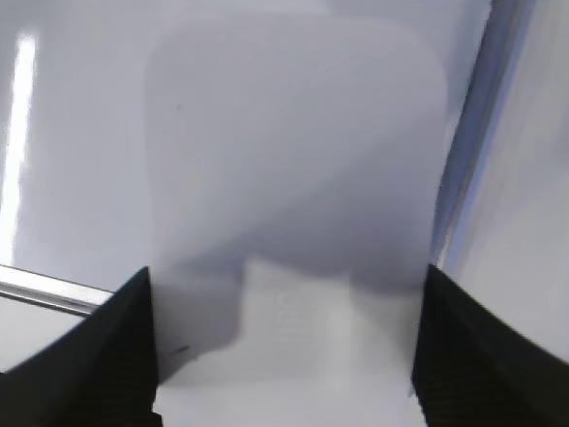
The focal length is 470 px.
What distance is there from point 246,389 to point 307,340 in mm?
19

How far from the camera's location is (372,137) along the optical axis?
97 millimetres

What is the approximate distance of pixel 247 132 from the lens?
96mm

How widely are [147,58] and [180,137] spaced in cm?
17.7

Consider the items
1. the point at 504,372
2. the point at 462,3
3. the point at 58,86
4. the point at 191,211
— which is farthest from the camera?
the point at 58,86

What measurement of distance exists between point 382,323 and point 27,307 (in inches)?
10.45

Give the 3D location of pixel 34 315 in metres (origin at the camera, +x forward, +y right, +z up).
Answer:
(0.301, -0.155, -0.063)

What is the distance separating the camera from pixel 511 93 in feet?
0.78

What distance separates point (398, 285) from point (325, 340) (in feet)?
0.07

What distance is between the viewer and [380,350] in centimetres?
11.0

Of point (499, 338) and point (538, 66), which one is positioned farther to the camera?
point (538, 66)

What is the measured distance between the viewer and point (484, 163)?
9.75 inches

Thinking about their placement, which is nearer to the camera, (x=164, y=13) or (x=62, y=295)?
(x=164, y=13)

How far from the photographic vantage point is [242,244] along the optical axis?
102mm

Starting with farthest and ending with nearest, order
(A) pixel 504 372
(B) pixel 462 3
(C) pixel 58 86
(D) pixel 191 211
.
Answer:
(C) pixel 58 86 > (B) pixel 462 3 > (D) pixel 191 211 > (A) pixel 504 372

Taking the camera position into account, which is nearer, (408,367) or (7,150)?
(408,367)

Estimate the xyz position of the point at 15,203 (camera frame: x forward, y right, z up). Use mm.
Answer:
(283, -158, 6)

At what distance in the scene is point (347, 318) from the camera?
107 millimetres

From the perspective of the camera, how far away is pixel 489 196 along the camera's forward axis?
0.25 m

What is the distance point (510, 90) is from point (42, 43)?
0.25m

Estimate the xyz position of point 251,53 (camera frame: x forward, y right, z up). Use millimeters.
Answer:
(94, -7, 32)

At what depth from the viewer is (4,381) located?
7.3 cm

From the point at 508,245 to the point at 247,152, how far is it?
0.683 feet
